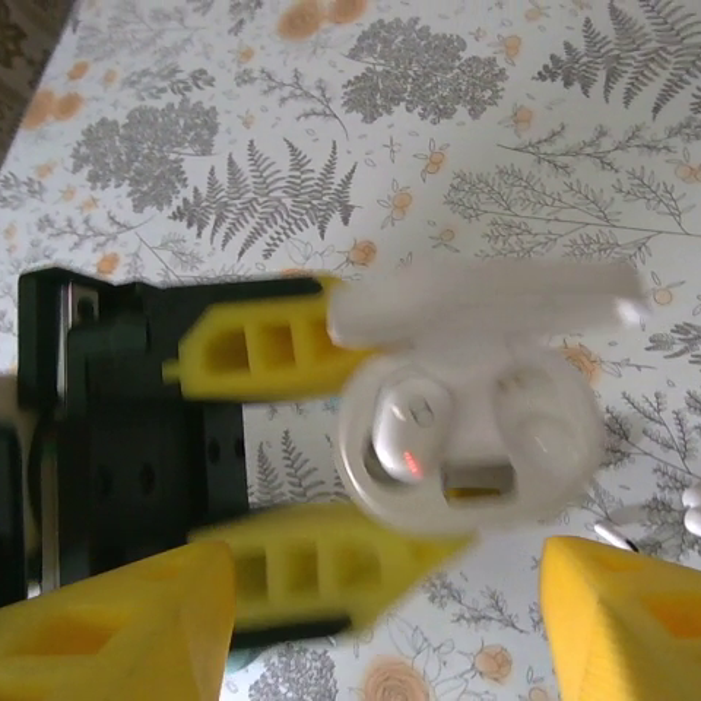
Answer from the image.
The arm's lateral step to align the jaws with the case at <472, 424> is 18 mm to the right.
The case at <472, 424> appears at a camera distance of 119 mm.
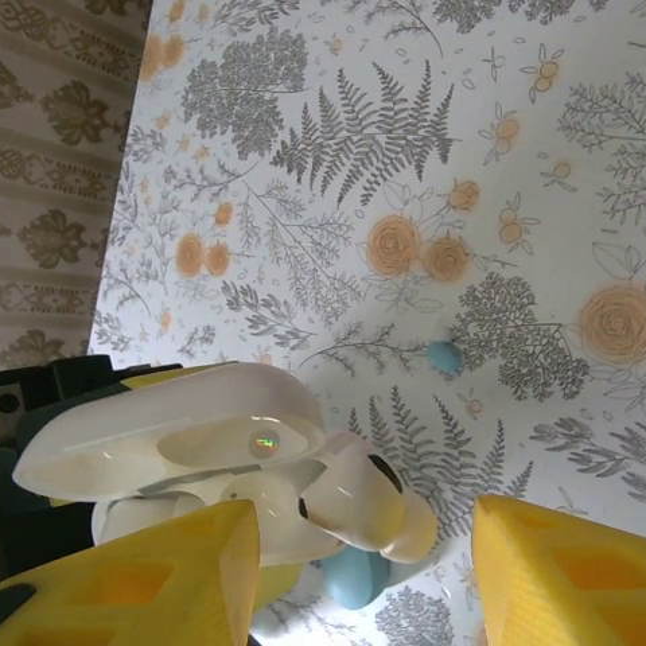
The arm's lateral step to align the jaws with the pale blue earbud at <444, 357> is 51 mm to the right.
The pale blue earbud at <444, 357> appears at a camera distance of 311 mm.
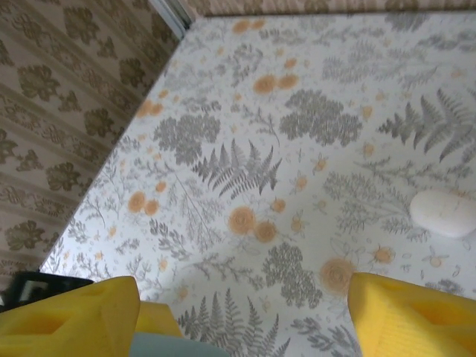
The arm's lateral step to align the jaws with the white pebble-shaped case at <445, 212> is 203 mm to the right.
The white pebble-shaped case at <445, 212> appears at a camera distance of 284 mm.
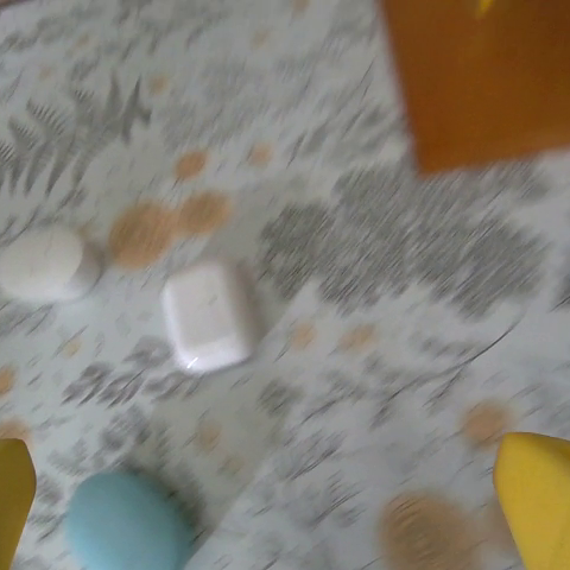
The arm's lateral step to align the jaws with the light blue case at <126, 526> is 58 mm to the left.
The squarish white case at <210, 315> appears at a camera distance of 230 mm.
